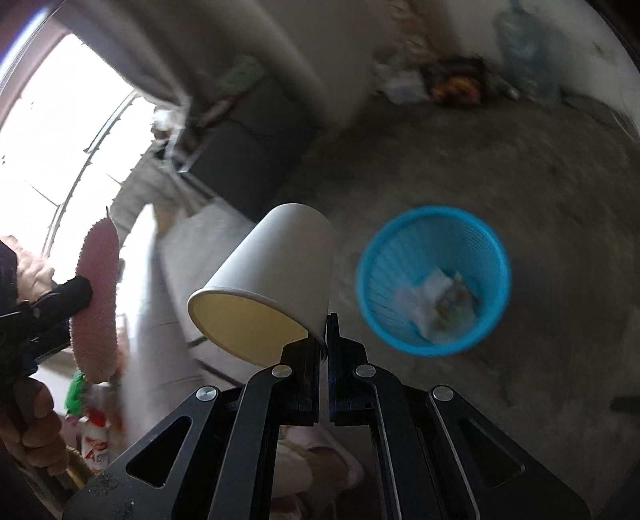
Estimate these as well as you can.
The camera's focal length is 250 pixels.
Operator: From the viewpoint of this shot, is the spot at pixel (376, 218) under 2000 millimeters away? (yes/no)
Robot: Yes
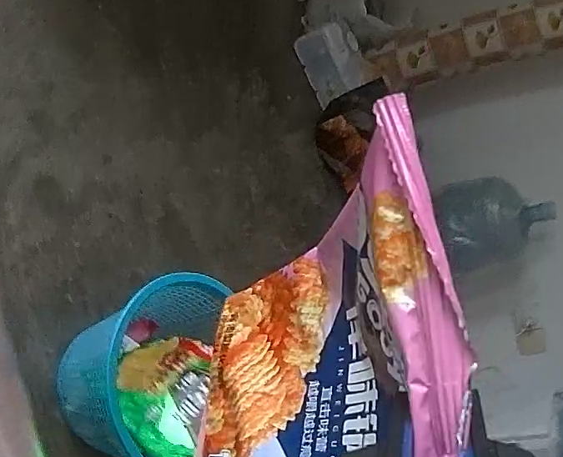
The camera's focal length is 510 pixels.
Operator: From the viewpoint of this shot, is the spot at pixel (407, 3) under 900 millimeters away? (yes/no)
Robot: No
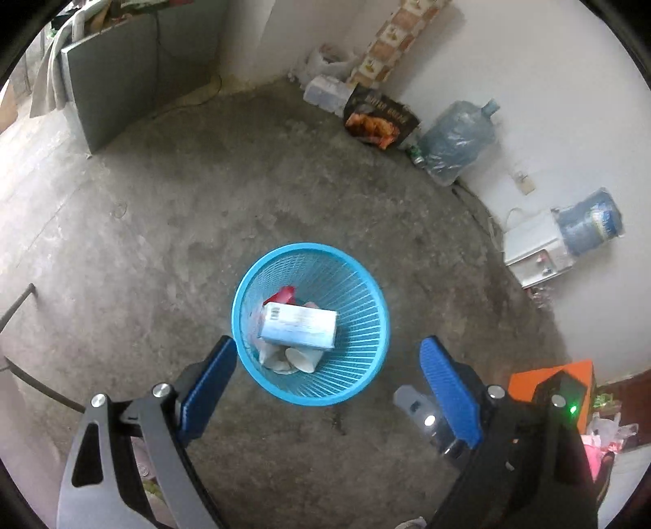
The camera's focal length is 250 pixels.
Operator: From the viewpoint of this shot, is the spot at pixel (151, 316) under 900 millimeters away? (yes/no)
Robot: Yes
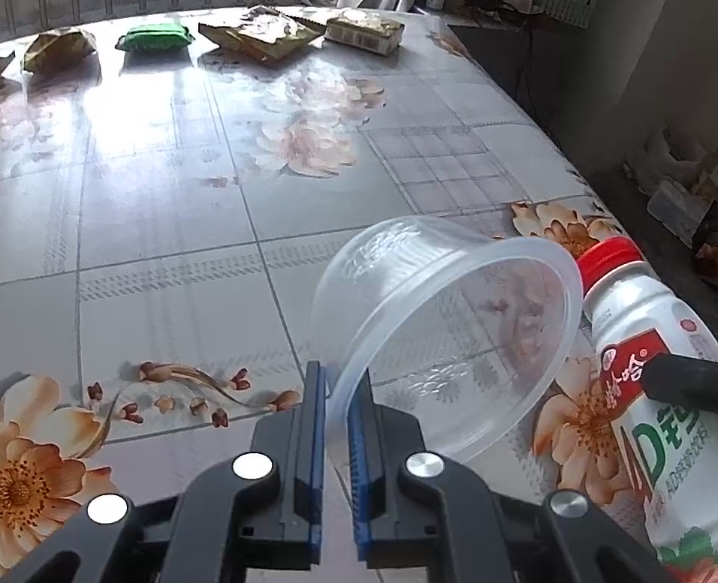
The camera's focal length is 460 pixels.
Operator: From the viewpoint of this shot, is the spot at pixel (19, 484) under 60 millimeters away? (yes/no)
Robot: No
